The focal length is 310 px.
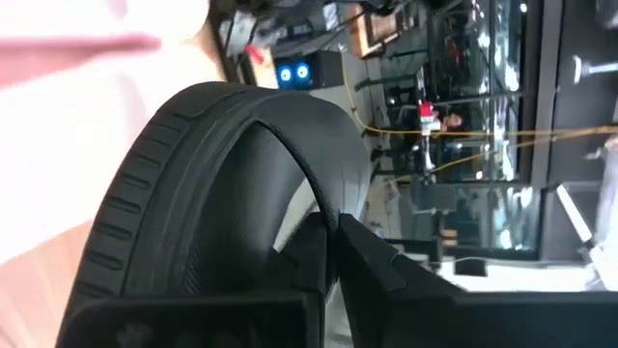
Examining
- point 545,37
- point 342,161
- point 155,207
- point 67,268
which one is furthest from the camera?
point 545,37

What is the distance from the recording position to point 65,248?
0.726 ft

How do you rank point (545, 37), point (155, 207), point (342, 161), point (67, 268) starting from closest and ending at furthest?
1. point (155, 207)
2. point (342, 161)
3. point (67, 268)
4. point (545, 37)

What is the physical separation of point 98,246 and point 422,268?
76 millimetres

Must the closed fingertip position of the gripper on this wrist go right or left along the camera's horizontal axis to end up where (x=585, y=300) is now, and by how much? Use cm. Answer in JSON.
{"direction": "right", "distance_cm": 2.1}

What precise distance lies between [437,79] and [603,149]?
219.2 centimetres

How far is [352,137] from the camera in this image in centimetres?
13.8

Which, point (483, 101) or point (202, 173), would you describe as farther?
point (483, 101)

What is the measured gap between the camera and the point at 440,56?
14.140 feet

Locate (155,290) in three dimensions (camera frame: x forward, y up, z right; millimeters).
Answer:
(75, -28, -36)

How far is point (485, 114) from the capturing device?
14.038 ft

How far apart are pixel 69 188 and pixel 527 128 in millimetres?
5052

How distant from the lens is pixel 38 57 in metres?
0.21

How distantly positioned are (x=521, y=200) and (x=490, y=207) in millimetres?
422

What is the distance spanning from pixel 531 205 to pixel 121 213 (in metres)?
5.30

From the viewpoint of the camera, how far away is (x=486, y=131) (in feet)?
14.12

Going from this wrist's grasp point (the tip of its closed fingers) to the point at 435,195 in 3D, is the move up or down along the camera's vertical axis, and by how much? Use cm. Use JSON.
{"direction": "down", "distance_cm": 31.3}

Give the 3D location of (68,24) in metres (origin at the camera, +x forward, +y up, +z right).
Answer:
(0.202, 0.096, -0.155)

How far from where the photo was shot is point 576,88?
3.85m

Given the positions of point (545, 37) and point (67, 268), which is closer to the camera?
point (67, 268)

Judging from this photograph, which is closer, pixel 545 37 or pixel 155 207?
pixel 155 207

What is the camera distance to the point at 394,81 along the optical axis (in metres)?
4.55

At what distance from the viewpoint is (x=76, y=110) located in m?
0.21

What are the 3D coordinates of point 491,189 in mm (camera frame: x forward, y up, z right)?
(4401, -240, 2608)

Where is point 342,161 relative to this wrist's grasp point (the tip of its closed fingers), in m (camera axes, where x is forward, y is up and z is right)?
(0.013, 0.023, 0.003)

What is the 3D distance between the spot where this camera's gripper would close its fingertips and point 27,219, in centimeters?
18.8

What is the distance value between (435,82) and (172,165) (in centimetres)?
487.4
